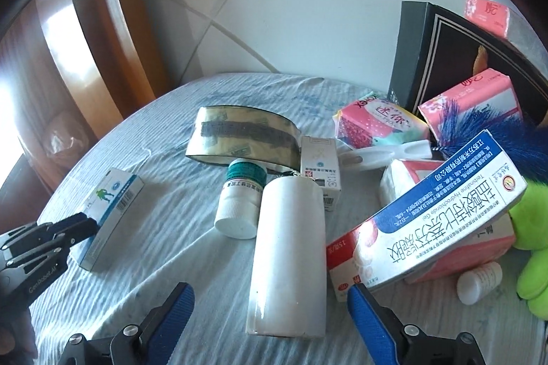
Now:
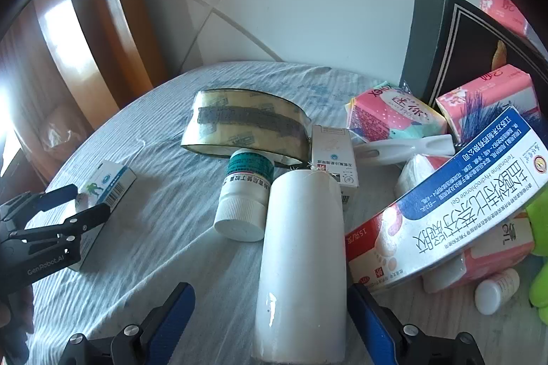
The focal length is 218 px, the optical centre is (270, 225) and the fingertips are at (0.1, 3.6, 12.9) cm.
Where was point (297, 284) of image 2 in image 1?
[285, 274]
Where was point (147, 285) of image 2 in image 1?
[157, 278]
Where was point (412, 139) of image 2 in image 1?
[393, 145]
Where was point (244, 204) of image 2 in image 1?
[240, 205]
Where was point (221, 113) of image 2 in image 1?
[221, 127]
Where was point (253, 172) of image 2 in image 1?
[247, 178]
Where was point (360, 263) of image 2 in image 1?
[339, 271]
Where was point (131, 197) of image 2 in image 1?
[139, 202]
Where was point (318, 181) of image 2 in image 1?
[303, 188]
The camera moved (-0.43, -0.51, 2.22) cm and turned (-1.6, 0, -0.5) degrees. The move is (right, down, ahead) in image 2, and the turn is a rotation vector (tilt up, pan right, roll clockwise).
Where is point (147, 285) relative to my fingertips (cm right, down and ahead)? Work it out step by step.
In image 1: (157, 278)
Lens distortion: too large to triangulate
Depth: about 13.0 cm
Right of the camera: about -8.6 cm
Down from the camera: about 4.2 cm
Offset = (right, down, depth) - fingertips = (-8.6, 4.2, 13.0) - (0.1, 3.6, 12.9) = (-8.7, 0.6, 0.1) cm
Between the fingers? no
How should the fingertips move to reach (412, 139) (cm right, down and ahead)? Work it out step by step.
In image 1: (393, 145)
Lens distortion: too large to triangulate
Depth: about 13.1 cm
Right of the camera: about 10.8 cm
Down from the camera: about -6.6 cm
Offset = (right, down, depth) - fingertips = (10.8, -6.6, 13.1) - (0.1, 3.6, 12.9) = (10.7, -10.2, 0.2) cm
Between the fingers? no
